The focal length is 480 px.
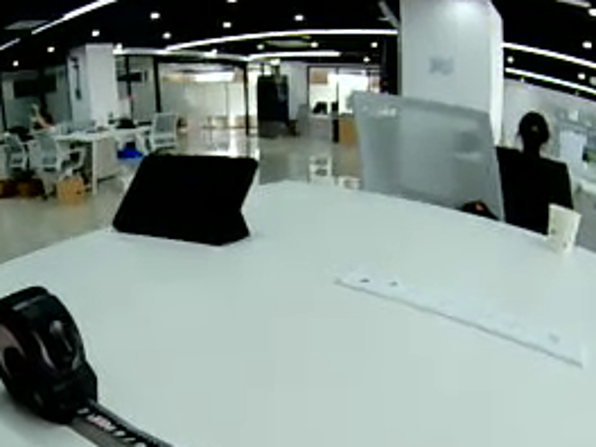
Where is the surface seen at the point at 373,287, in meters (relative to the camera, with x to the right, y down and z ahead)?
(0.085, 0.068, 0.530)

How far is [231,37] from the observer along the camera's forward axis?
18.739ft

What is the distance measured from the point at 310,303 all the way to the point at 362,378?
0.133 metres

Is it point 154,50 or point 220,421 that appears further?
point 154,50

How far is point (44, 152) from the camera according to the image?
14.798 ft

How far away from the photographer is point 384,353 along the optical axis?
395 mm

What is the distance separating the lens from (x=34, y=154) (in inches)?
179.54

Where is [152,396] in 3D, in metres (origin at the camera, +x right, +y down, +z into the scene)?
(-0.103, 0.121, 0.310)

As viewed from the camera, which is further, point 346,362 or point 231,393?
point 346,362

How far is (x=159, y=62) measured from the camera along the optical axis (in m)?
5.555

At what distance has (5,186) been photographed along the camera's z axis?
180.58 inches

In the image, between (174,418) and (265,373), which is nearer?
(174,418)

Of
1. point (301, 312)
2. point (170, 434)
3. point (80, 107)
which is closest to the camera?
point (170, 434)

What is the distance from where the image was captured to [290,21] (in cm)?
571.0

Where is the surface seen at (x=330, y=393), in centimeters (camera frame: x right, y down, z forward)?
(2.6, 12.1, 33.1)

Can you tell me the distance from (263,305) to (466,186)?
0.915 meters

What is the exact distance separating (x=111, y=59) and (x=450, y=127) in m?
5.279

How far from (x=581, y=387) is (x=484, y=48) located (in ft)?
12.083

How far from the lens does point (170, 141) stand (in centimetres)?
504.1

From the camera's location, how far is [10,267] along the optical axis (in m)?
0.628

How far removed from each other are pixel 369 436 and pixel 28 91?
21.286ft

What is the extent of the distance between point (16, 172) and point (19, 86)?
5.013 feet

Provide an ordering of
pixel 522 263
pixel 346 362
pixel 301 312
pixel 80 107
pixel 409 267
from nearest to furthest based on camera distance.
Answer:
1. pixel 346 362
2. pixel 301 312
3. pixel 409 267
4. pixel 522 263
5. pixel 80 107
